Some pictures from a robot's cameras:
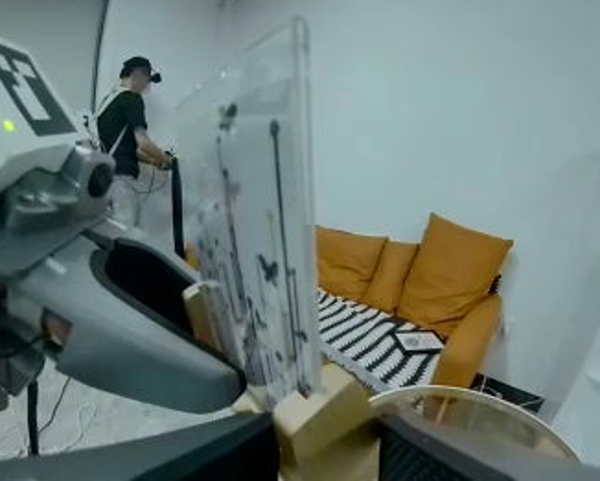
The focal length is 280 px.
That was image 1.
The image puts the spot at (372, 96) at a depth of 1426 mm.
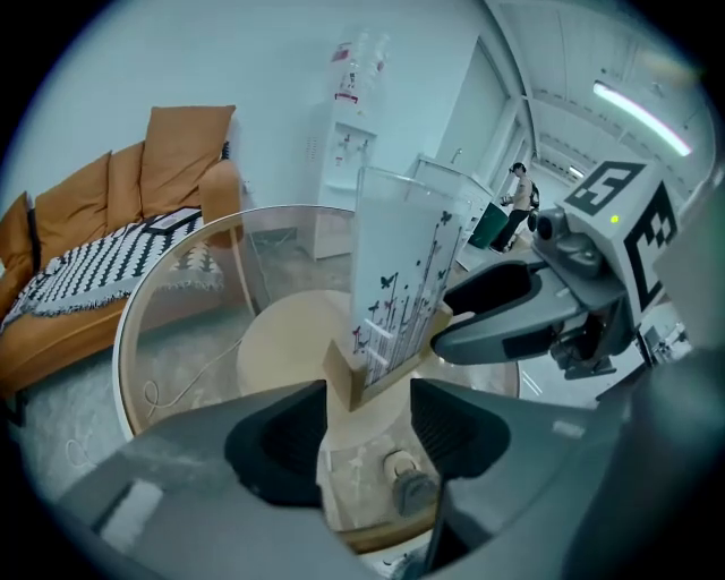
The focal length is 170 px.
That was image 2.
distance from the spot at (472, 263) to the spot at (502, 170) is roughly 2360 mm
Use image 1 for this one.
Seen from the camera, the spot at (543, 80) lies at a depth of 823 mm.
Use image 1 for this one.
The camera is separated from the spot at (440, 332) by 987 mm.
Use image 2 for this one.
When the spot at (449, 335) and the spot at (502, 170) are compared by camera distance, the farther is the spot at (502, 170).
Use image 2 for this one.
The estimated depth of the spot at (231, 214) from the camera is 308 mm.
